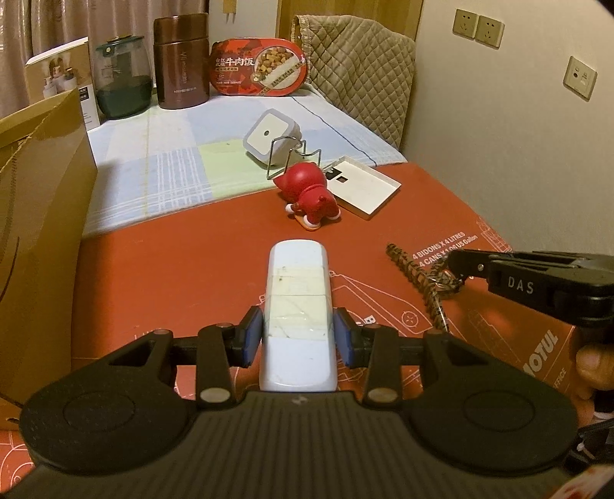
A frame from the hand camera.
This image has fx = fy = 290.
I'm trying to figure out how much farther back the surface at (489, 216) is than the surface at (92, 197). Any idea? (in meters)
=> By about 0.463 meters.
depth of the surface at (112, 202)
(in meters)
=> That's 0.280 meters.
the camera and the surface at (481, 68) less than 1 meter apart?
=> Yep.
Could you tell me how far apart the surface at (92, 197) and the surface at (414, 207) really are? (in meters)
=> Around 0.393 meters, point to point.
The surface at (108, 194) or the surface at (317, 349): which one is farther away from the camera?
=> The surface at (108, 194) is the farther one.
